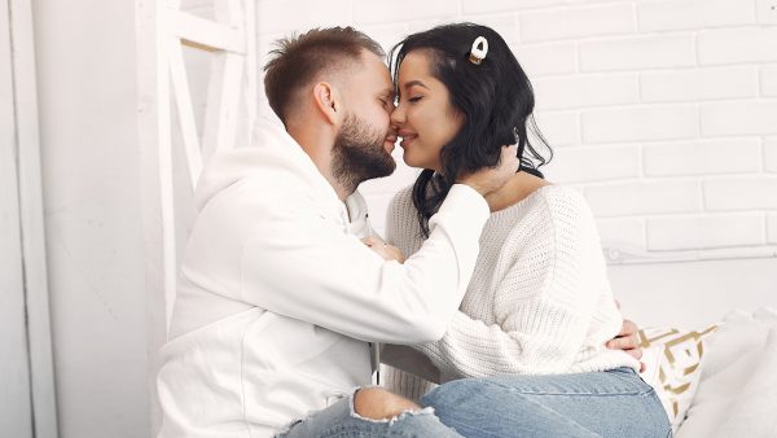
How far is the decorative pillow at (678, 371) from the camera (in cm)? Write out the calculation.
Edges: (675, 328), (675, 430)
Actual span ≈ 22.9 cm
Span in the image = 430 − 328 = 102 px
Focal length ≈ 1010 px
Distance from the camera = focal length × actual span / span in the image = 1010 × 22.9 / 102 = 226.8 cm
